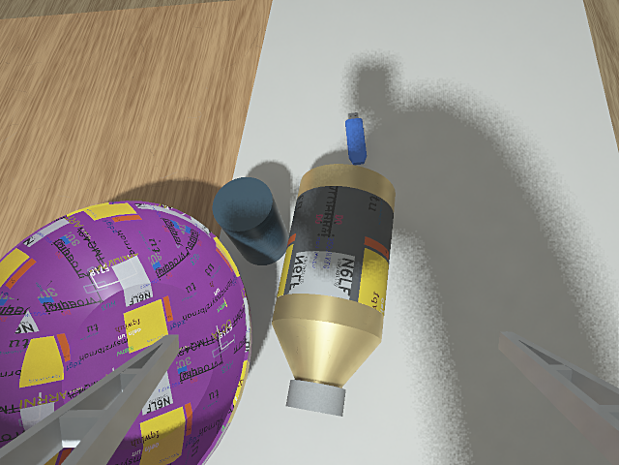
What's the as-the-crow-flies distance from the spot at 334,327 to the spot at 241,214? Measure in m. 0.086 m
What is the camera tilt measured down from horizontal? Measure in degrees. 64 deg
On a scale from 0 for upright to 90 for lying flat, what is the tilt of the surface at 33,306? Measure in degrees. 39 deg
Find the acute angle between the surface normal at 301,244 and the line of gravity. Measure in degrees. 35 deg
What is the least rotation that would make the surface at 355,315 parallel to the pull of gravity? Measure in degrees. 57 deg
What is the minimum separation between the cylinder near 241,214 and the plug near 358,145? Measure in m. 0.070 m
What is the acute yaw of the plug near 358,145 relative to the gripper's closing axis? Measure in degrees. 88 deg
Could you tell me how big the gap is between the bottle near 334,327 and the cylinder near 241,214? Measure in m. 0.008 m
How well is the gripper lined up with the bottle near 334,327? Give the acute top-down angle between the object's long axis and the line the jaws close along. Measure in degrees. 80 deg
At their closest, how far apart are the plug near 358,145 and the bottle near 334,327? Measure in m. 0.040 m
